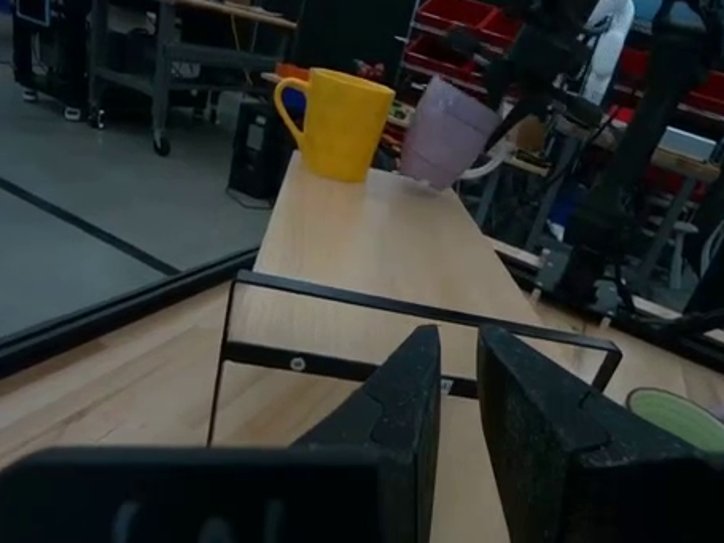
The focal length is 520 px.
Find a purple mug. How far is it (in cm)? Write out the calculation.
Location: (454, 123)
Endpoints: (434, 186), (474, 99)
Size in pixels = sqrt((474 - 434)**2 + (186 - 99)**2) = 96 px
Actual size ~ 10.1 cm
Distance from the camera = focal length * actual size / size in pixels = 520 * 10.1 / 96 = 54.7 cm
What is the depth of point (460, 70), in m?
4.676
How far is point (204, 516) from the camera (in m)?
0.035
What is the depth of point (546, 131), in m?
3.060
